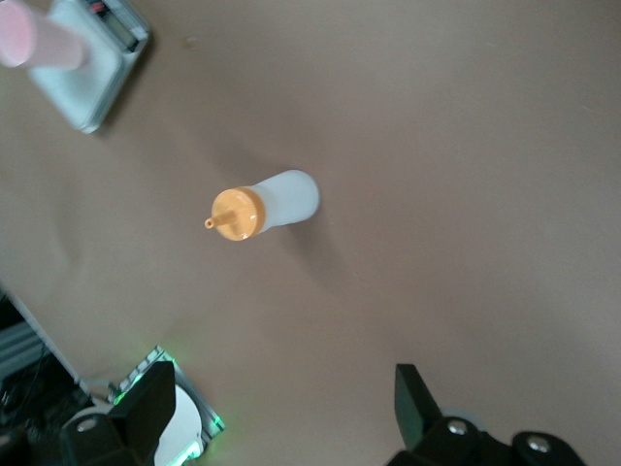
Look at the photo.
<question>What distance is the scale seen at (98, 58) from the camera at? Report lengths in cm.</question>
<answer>54.8 cm.</answer>
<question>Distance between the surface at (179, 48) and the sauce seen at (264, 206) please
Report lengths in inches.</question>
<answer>12.4 in.</answer>
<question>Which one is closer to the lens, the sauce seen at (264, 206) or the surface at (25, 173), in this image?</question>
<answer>The sauce seen at (264, 206).</answer>
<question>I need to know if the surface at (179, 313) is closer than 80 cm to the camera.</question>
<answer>Yes.</answer>
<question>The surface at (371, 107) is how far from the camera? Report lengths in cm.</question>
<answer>45.8 cm.</answer>
